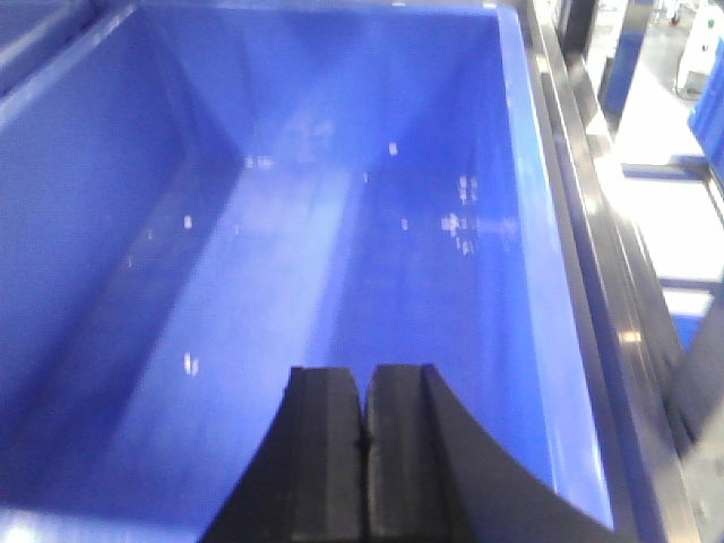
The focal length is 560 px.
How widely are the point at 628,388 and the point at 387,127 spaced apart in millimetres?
334

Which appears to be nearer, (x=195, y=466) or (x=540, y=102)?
(x=195, y=466)

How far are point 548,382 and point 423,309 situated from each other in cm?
24.8

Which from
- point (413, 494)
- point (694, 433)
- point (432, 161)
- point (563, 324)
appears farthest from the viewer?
point (432, 161)

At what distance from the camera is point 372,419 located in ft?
0.31

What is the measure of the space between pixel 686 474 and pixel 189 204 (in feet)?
1.54

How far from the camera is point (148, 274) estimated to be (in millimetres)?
494

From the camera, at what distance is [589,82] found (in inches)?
30.22

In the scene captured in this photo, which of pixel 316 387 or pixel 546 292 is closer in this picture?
pixel 316 387

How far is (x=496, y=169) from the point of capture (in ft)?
1.37

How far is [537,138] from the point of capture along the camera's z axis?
34.2cm

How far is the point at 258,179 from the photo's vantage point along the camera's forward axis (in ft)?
1.95

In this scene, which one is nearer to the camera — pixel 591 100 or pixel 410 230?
pixel 410 230

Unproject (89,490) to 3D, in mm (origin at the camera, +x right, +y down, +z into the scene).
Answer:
(-177, 152, 361)

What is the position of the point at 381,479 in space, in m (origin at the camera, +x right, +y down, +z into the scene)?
(0.002, 0.033, 0.083)

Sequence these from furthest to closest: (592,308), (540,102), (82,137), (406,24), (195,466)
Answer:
1. (540,102)
2. (406,24)
3. (592,308)
4. (82,137)
5. (195,466)

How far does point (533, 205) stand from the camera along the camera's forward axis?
0.29m

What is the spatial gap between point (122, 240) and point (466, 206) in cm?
32.5

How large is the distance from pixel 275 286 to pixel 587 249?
0.920 ft

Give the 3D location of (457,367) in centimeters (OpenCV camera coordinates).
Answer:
(6.9, 8.5, 42.1)

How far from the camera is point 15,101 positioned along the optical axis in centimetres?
38.0

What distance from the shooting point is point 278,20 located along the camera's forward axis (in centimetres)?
52.1

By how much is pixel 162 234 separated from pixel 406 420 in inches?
18.94
